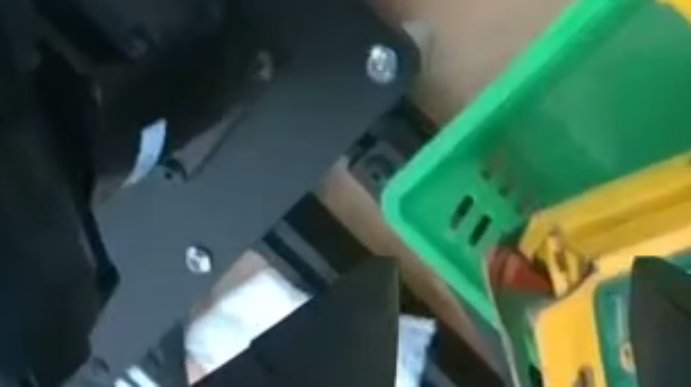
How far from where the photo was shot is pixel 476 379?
0.256 meters

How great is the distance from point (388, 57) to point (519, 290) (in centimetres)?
7.8

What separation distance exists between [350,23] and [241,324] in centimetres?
14.2

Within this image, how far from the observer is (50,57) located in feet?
0.454

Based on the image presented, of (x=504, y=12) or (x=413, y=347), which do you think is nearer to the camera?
(x=504, y=12)

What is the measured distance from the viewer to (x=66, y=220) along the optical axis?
0.132 m

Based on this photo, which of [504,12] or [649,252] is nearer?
[649,252]

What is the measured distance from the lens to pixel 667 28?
7.32 inches

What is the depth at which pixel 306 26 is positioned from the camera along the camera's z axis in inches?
8.19

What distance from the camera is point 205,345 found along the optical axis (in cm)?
31.4

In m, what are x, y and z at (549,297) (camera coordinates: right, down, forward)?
(0.043, 0.022, 0.149)

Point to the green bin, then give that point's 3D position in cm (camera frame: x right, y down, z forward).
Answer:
[621,109], at (7.9, -2.4, 20.1)

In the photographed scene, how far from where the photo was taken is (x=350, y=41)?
8.06 inches

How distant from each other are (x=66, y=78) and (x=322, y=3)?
7.5cm

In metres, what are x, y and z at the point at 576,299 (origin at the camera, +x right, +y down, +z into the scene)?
(0.047, 0.021, 0.144)

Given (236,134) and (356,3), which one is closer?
(356,3)

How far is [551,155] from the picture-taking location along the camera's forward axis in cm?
21.6

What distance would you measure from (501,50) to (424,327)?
98 mm
